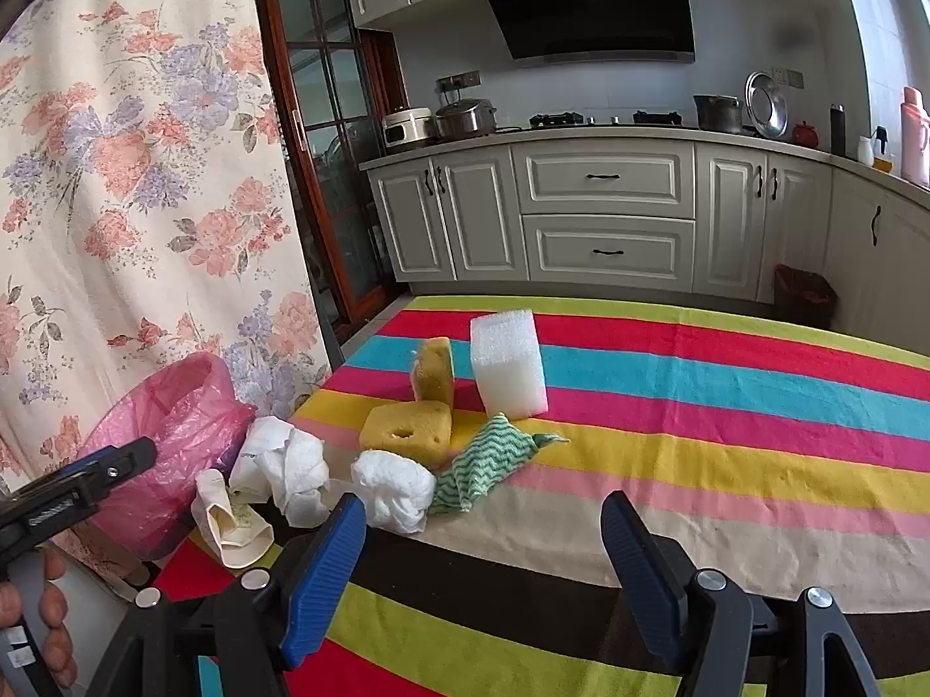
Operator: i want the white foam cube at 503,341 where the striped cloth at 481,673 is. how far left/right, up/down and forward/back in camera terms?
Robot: Left by 1.7 cm, down by 19.1 cm, back by 12.4 cm.
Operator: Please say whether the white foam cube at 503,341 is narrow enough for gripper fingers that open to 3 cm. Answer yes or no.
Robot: No.
